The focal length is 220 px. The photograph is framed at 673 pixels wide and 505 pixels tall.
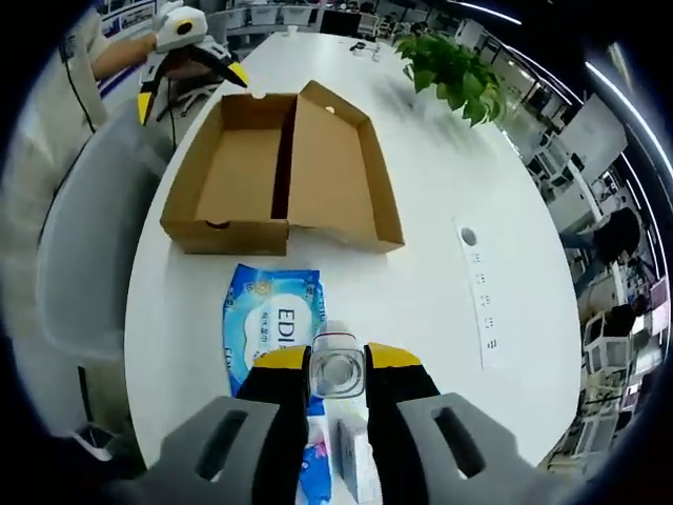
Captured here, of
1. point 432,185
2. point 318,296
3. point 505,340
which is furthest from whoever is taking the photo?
point 432,185

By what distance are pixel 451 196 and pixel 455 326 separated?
0.272 meters

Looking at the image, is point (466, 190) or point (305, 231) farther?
point (466, 190)

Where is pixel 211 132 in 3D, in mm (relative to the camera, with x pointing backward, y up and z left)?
(-308, 207, 223)

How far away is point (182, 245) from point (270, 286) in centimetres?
13.9

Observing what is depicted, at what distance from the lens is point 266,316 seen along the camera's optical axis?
0.740 feet

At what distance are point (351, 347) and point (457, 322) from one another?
281mm

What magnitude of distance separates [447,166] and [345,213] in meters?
0.346

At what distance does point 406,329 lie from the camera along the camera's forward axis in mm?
285

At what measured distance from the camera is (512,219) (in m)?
0.452

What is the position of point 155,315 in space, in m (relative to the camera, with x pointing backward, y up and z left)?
(-0.220, -0.093, 0.254)

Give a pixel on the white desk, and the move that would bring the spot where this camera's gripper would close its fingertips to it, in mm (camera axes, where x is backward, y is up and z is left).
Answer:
[443, 316], offset (-176, -49, -152)

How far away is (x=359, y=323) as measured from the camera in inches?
10.92

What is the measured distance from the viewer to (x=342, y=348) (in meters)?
0.103

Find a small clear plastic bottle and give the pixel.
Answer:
[338, 376]

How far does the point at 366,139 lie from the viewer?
0.397 m

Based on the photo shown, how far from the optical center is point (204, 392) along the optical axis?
197mm

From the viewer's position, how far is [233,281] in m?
0.226

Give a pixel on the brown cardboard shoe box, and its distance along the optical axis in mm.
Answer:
(274, 174), 351 mm

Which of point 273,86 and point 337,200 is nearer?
point 337,200
